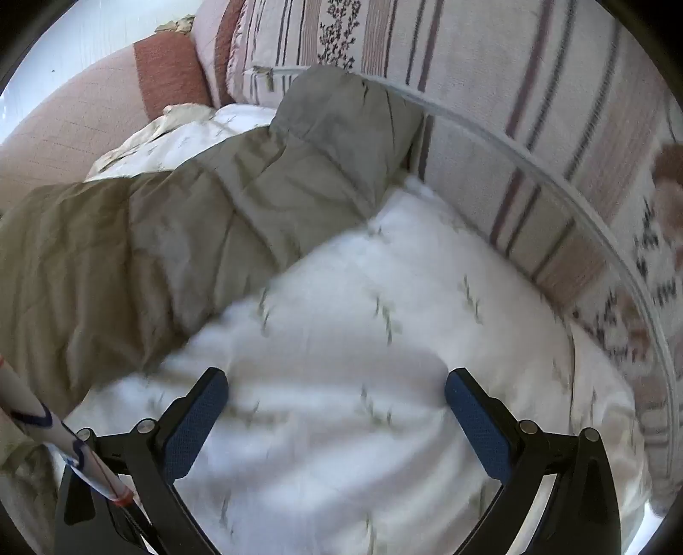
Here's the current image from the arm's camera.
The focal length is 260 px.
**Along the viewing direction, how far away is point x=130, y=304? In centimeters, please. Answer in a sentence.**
The distance between the lens and point x=130, y=304 is 11.3 centimeters.

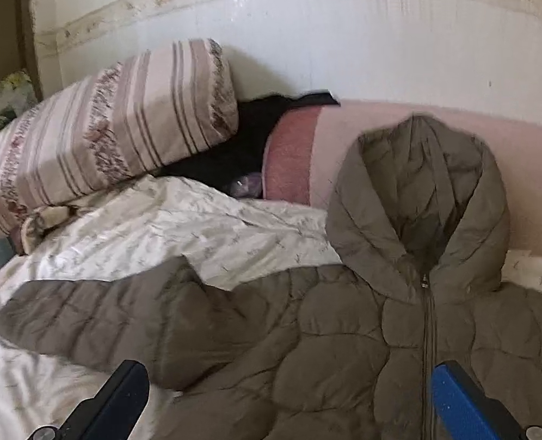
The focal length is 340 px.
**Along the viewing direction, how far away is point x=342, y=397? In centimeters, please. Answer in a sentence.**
The distance between the lens and point x=342, y=397 is 27.9 centimeters.

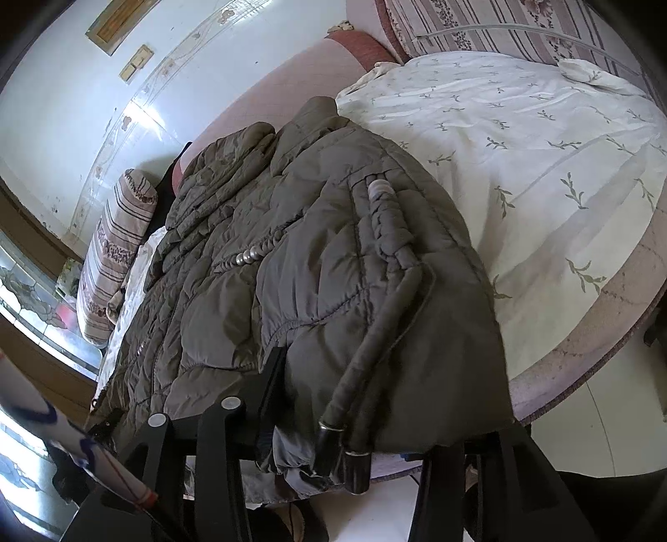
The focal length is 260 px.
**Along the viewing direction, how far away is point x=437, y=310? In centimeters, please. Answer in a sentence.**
The distance between the lens and point x=437, y=310 is 7.4 centimeters.

